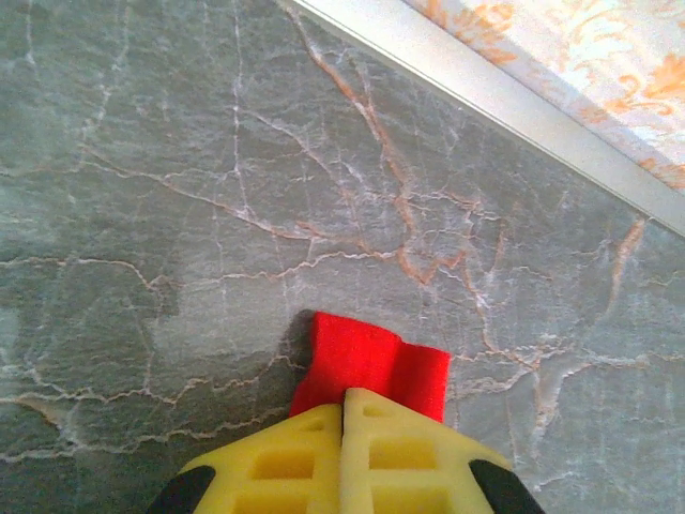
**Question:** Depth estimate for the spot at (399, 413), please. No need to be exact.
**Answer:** 0.07 meters

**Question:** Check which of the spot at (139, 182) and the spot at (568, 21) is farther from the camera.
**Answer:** The spot at (568, 21)

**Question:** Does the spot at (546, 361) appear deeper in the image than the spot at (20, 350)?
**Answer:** Yes

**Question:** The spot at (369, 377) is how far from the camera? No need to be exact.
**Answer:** 0.09 meters

